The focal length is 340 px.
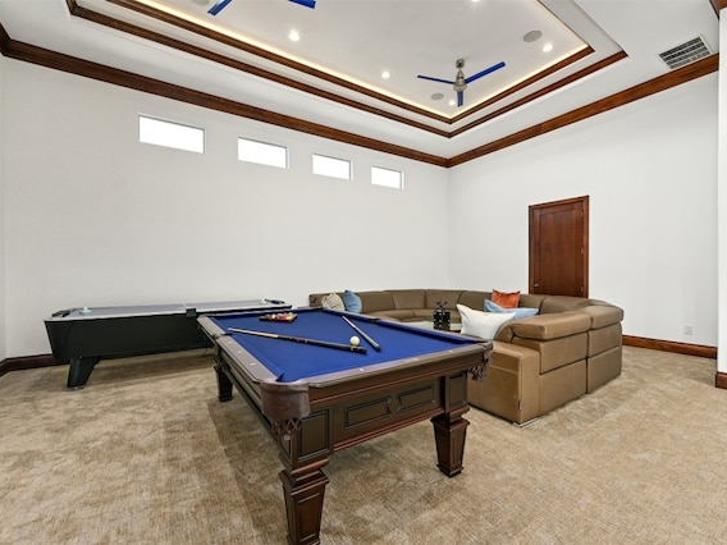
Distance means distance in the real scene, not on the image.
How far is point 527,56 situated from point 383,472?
16.4 ft

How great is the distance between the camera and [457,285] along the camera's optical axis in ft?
24.9

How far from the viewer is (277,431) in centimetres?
138

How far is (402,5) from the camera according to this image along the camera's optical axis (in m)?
3.49

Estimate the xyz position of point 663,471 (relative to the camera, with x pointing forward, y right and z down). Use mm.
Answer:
(1896, 1734, 1148)

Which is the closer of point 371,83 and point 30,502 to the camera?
point 30,502

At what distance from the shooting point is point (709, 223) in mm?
4117

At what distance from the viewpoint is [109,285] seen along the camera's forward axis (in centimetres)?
451

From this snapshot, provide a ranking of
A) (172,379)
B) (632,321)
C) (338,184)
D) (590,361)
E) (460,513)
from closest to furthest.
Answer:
(460,513) → (590,361) → (172,379) → (632,321) → (338,184)

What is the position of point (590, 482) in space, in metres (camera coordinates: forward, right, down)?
(1.82, 1.25, 1.15)

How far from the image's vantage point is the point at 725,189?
3114 millimetres

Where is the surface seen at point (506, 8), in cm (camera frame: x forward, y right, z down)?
(349, 149, -274)

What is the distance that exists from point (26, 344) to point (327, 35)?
497 centimetres

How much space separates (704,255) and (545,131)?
301 centimetres

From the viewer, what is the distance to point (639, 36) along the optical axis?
3.54 metres

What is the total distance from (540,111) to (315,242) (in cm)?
427

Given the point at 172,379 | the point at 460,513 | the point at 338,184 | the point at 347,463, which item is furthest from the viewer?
the point at 338,184

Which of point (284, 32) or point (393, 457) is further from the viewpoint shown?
point (284, 32)

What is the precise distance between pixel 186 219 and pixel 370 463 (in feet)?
14.1

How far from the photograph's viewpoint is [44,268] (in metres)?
4.22

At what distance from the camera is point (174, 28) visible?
3.82 m

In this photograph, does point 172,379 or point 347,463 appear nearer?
point 347,463

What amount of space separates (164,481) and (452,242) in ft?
22.5
